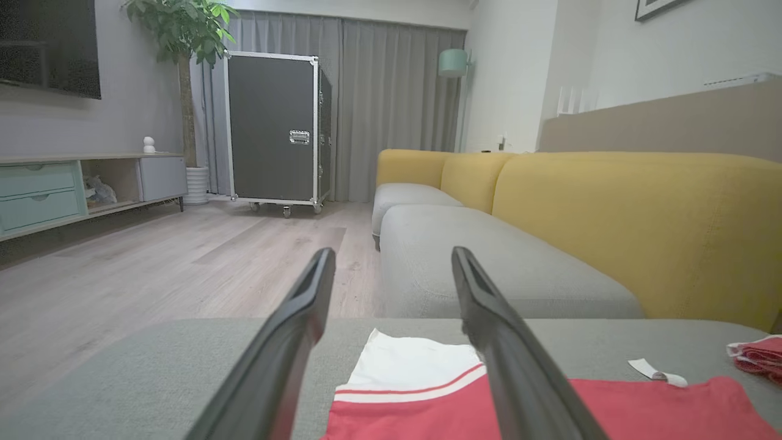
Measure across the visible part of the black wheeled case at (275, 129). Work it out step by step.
Real size ~ 117.4 cm
Edge pixels: (274, 203), (277, 53)
Apparent size = sqrt((277 - 274)**2 + (203 - 53)**2) = 150 px
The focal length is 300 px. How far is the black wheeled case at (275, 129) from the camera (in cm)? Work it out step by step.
Depth = focal length * real size / apparent size = 300 * 117.4 / 150 = 234.8 cm
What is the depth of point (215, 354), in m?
0.346
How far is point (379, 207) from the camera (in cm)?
187.4
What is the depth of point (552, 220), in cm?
112.1
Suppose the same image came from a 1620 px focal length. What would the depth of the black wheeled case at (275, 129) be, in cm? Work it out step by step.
Depth = focal length * real size / apparent size = 1620 * 117.4 / 150 = 1267.9 cm
